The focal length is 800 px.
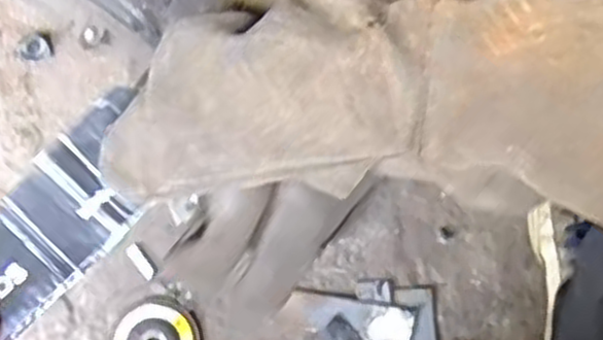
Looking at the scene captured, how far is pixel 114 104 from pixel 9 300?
85 millimetres

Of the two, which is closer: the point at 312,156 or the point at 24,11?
the point at 312,156

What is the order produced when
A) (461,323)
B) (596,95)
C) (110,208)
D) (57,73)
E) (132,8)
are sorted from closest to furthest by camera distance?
(596,95) → (110,208) → (132,8) → (461,323) → (57,73)

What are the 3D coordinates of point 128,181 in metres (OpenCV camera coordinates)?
(-0.057, 0.004, 0.262)

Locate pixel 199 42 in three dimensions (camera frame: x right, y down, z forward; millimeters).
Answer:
(-31, -38, 241)

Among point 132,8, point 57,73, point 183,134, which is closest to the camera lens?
point 183,134

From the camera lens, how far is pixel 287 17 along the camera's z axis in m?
0.238

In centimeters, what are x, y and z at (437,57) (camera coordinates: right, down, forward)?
(3.8, -3.2, 22.7)

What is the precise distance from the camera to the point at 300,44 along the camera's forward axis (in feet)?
0.771

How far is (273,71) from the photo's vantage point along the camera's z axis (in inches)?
9.32

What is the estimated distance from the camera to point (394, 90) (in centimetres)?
23.2

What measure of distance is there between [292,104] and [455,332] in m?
0.571

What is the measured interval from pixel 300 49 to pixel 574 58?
7.7 cm

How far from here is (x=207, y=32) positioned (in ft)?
0.789

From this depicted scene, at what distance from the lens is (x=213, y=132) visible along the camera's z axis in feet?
0.802

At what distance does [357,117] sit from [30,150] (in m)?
0.650

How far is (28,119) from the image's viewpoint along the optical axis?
824mm

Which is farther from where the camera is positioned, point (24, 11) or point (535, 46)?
point (24, 11)

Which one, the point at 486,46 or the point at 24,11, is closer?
the point at 486,46

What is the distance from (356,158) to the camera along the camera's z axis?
24.0 centimetres

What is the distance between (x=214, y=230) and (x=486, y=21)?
0.149 m

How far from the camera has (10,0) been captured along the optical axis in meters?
0.858

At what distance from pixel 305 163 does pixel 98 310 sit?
58.2 centimetres
